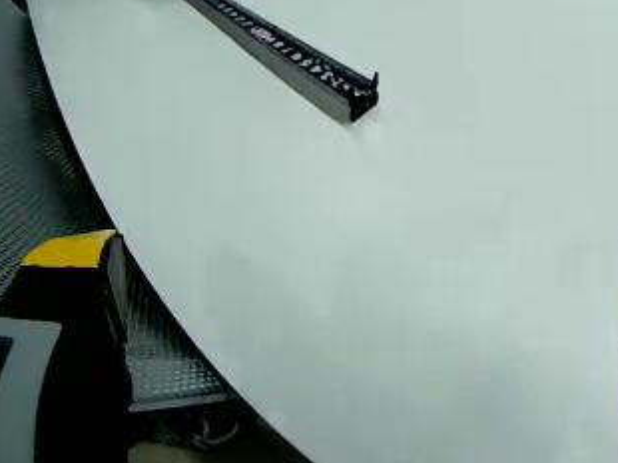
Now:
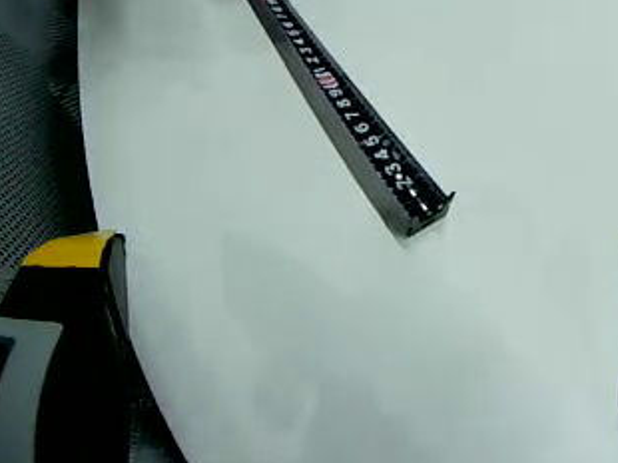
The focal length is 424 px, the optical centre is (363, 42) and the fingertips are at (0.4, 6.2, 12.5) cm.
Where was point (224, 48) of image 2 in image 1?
[173, 37]
